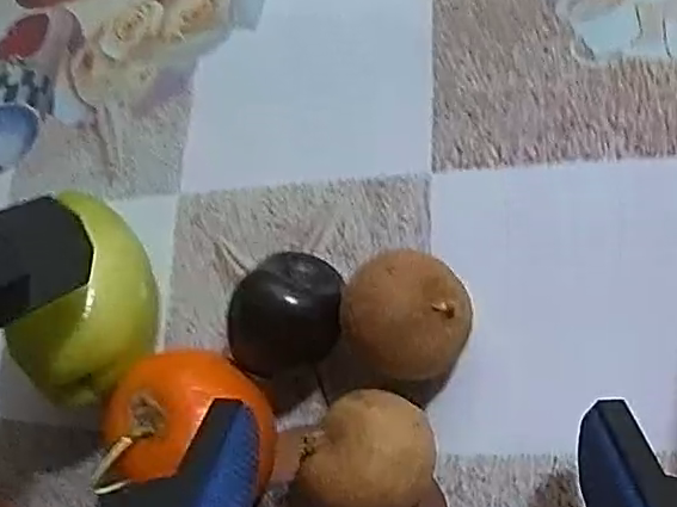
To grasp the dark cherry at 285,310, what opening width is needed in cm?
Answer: ~2.3cm.
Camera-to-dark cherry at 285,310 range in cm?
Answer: ~14.2cm.
